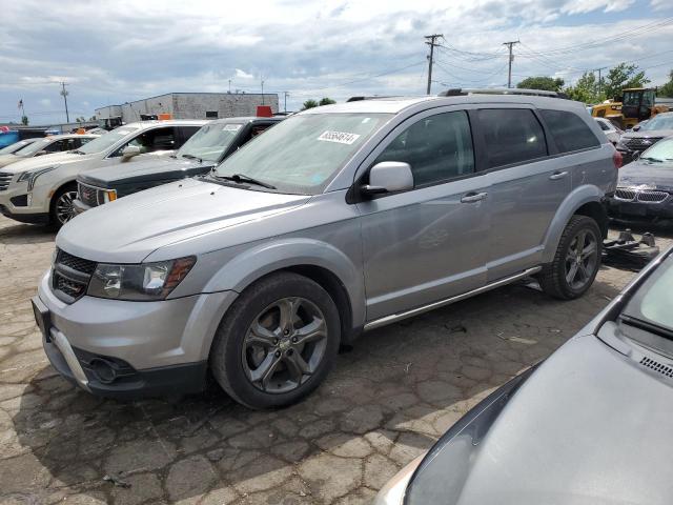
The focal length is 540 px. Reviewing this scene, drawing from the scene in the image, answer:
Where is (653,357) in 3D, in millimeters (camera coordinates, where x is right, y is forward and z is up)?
(996, 1693, -329)

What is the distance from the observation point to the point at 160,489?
99.2 inches

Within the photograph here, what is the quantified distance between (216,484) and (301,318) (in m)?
1.03

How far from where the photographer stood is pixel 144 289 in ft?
8.79

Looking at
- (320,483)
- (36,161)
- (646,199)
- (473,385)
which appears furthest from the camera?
(36,161)

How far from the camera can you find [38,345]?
13.7ft

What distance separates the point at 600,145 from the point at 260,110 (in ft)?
16.2

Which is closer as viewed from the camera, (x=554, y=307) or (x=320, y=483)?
(x=320, y=483)

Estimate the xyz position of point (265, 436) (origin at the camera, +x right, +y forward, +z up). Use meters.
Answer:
(-0.38, 2.92, -0.99)

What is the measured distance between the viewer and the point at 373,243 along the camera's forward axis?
3.34m

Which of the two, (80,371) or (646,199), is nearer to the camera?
(80,371)

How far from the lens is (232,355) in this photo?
2830 millimetres

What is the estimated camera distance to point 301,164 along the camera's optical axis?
3574mm

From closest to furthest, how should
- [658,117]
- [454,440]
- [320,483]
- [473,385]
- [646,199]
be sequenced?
1. [454,440]
2. [320,483]
3. [473,385]
4. [646,199]
5. [658,117]

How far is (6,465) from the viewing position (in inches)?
107

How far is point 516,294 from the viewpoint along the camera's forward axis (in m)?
5.21

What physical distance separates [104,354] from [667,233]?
792 centimetres

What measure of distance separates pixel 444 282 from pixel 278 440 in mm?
1609

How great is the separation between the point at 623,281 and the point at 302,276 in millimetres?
4065

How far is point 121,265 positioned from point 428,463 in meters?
1.84

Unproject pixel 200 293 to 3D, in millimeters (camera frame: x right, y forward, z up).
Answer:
(-687, 2719, -204)

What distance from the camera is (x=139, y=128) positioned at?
9062mm

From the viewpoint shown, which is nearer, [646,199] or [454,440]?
[454,440]
